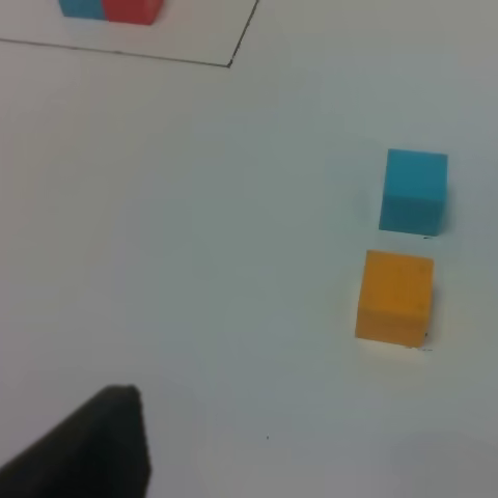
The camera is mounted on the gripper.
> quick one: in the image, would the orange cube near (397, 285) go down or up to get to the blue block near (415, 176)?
up
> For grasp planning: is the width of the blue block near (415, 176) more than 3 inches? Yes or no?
no
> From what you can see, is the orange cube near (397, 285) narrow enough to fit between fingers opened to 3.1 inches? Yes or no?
yes
